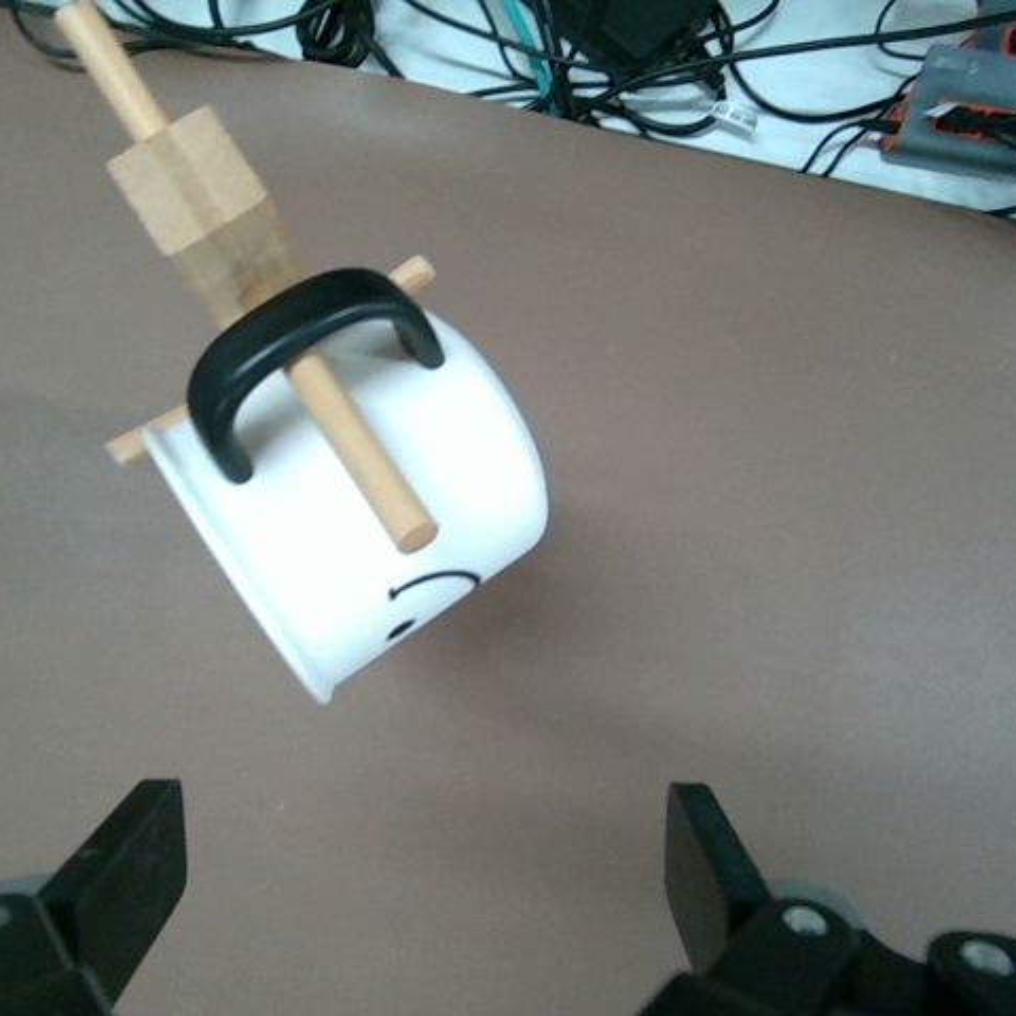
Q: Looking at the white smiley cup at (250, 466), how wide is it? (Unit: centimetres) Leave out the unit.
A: 8.7
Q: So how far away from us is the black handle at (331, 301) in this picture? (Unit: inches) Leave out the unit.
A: 7.2
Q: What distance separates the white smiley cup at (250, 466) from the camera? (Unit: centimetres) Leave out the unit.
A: 20.5
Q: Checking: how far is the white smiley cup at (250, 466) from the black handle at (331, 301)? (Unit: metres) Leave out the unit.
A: 0.048
